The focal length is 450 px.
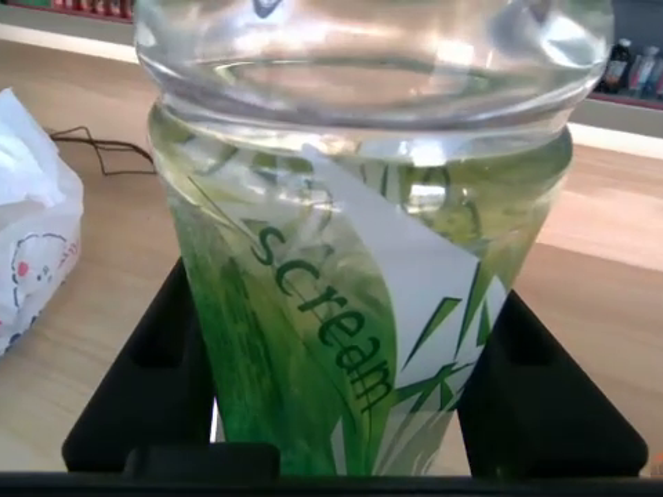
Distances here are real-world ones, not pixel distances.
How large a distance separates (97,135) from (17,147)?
34.2 centimetres

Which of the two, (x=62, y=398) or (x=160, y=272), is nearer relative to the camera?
(x=62, y=398)

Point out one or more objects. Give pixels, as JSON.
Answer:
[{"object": "bottle", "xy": [354, 276]}]

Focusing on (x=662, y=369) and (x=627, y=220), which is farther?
(x=627, y=220)

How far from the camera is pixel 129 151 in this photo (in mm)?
650

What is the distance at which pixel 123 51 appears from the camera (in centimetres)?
48.4

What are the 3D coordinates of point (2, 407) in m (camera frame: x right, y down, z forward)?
(-0.216, 0.105, 0.279)

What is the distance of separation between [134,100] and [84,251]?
11.42 inches

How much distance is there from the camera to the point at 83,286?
1.287ft

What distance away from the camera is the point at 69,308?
36.6 centimetres

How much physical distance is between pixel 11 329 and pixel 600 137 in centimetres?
48.2

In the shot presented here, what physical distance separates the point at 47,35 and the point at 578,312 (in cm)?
66.1

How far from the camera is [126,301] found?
0.382 meters

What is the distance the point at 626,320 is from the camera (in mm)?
471

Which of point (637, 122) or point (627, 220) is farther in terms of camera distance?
point (627, 220)

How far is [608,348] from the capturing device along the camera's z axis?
43.1 cm

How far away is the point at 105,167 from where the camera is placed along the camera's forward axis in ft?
1.953

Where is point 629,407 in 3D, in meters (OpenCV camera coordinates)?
(0.234, 0.126, 0.375)
